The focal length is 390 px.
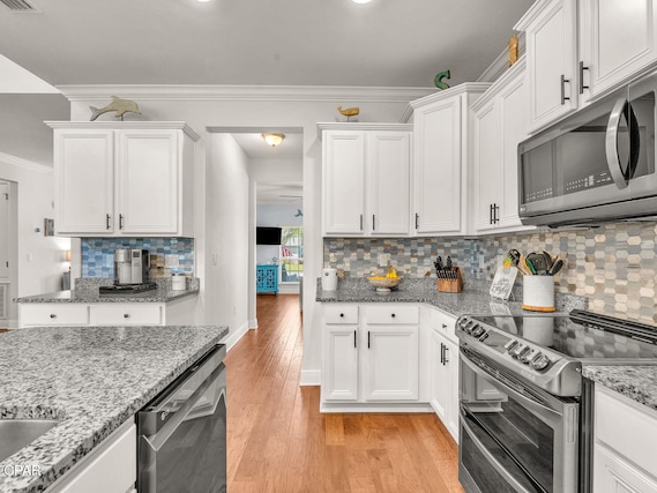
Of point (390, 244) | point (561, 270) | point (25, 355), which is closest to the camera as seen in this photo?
point (25, 355)

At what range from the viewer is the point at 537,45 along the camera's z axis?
1.86 m

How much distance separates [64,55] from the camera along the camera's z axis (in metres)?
2.96

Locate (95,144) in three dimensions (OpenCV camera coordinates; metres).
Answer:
(-1.91, -0.83, 3.20)

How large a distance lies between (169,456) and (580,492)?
1.18m

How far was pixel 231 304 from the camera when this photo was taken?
4842 millimetres

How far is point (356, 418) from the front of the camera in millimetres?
2813

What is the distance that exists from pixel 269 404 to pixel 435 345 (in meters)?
1.39

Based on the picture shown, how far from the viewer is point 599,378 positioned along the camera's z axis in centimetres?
109

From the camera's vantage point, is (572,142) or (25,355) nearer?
(25,355)

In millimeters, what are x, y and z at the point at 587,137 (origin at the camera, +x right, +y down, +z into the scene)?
(986, -414, 1497)

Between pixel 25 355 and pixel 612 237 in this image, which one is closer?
pixel 25 355

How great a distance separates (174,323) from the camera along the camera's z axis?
3140mm

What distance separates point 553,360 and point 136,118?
3.73 meters

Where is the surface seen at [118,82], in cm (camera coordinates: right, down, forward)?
(-185, -144, 344)

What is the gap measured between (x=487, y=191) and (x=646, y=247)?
105cm

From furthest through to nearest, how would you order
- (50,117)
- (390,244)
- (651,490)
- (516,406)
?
(50,117) → (390,244) → (516,406) → (651,490)

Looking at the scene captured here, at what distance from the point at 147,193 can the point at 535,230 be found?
2.85 meters

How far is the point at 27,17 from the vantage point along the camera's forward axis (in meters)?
2.49

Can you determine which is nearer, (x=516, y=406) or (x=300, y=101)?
(x=516, y=406)

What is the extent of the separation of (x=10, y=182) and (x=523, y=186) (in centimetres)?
734

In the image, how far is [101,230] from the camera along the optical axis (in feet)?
10.6

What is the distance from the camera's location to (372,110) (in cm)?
361
